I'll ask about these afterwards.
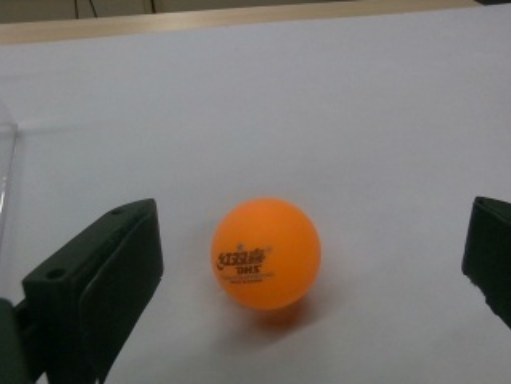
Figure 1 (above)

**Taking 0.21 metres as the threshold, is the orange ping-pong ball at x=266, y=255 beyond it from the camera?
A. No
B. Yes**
A

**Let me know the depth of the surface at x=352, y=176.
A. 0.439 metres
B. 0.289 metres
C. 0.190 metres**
C

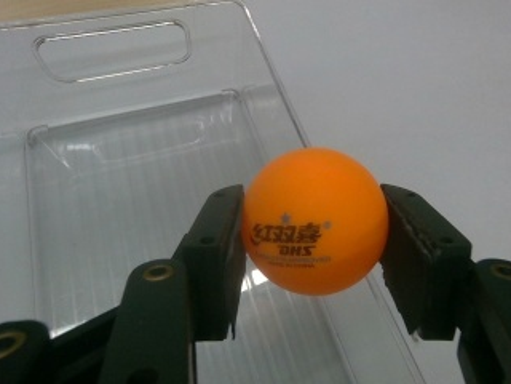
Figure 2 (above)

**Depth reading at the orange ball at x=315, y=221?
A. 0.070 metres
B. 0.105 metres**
A

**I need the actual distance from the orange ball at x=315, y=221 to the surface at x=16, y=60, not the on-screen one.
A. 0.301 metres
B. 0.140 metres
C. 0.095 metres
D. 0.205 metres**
A

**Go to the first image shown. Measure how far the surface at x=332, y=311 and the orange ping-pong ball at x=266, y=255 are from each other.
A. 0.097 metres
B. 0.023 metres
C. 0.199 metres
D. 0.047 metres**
D

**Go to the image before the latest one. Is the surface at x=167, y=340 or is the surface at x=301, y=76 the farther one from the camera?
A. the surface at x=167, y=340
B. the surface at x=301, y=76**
B

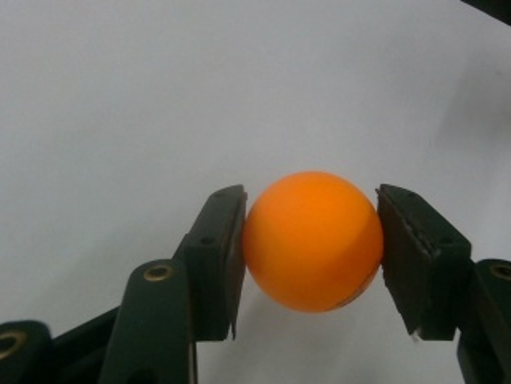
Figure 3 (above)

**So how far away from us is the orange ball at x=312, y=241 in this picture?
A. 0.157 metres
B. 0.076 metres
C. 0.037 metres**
B

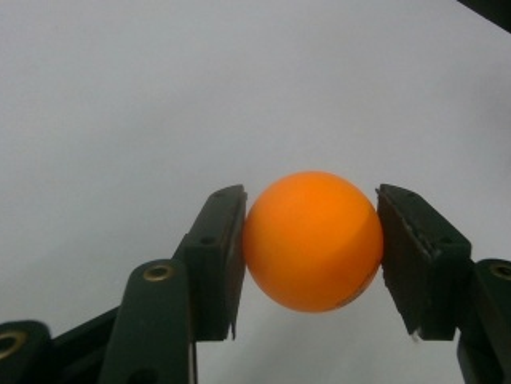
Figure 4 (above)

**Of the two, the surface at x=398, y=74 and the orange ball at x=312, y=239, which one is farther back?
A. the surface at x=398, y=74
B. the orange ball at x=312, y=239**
A

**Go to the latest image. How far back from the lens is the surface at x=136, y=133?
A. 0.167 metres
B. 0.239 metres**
B

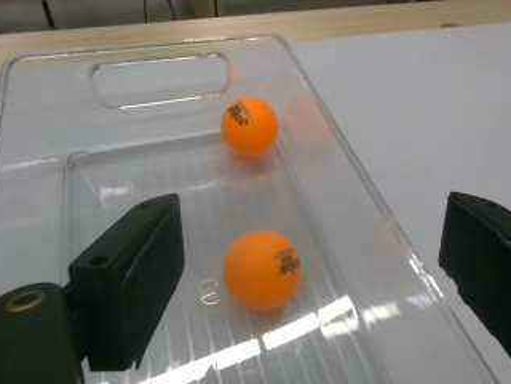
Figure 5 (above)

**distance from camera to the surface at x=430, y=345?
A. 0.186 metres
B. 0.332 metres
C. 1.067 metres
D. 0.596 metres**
A

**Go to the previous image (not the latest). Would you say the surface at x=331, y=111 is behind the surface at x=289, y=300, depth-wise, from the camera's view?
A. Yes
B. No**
A

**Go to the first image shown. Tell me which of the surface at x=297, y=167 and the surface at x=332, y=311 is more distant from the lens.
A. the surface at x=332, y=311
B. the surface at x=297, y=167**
B

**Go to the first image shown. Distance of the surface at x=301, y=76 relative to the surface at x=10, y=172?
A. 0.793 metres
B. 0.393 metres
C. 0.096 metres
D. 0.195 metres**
D

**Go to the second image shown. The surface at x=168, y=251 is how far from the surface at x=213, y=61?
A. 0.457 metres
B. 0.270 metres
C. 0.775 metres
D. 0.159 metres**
D

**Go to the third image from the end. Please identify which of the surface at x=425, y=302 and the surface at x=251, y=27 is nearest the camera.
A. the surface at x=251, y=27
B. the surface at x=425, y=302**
B

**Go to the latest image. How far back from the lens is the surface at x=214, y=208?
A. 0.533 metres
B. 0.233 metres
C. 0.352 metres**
B

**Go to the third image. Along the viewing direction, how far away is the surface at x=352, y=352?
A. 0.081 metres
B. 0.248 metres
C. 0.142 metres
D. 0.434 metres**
C

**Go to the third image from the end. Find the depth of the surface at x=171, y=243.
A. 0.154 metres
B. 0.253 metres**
A

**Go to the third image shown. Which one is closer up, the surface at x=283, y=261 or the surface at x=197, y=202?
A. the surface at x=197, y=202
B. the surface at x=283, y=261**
B

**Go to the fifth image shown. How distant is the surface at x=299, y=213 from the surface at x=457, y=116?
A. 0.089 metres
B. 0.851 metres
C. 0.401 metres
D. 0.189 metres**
D

